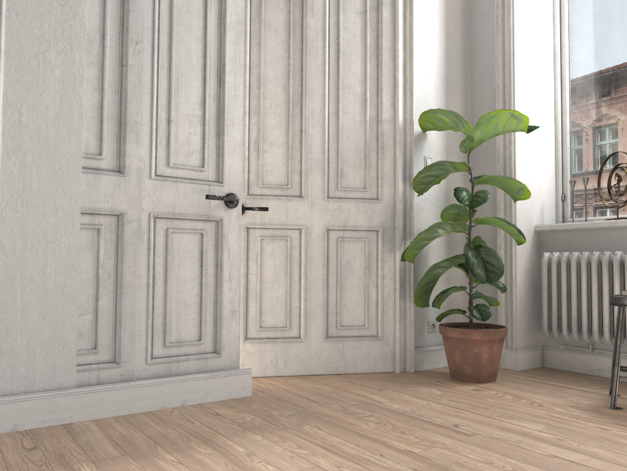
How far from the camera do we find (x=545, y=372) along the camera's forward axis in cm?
341

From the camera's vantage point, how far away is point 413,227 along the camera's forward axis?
342cm

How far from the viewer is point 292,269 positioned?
329 centimetres

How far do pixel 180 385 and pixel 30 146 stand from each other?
123cm

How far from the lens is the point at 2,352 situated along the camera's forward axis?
2.15 meters

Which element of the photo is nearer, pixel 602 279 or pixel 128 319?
pixel 128 319

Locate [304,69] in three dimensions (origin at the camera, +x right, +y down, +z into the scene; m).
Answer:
(-0.06, -1.05, 3.35)

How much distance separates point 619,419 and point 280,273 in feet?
6.14

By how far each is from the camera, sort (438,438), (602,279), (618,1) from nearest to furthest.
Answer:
(438,438)
(602,279)
(618,1)

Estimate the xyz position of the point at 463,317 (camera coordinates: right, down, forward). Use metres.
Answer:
(1.04, 0.54, 3.75)

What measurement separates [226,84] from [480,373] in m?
2.10

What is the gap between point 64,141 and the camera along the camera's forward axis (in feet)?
7.56

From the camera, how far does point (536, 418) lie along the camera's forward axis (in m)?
2.37

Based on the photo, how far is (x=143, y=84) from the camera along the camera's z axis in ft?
8.30

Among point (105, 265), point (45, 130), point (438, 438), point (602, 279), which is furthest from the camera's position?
point (602, 279)

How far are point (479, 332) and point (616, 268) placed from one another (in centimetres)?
88

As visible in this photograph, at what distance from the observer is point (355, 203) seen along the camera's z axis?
133 inches

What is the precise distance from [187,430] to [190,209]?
3.38ft

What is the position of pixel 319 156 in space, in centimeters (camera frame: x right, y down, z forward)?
(4, -51, 333)

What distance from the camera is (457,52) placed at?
150 inches

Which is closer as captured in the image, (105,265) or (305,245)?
(105,265)

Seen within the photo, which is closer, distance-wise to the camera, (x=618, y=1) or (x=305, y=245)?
(x=305, y=245)

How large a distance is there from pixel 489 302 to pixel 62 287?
2396 millimetres
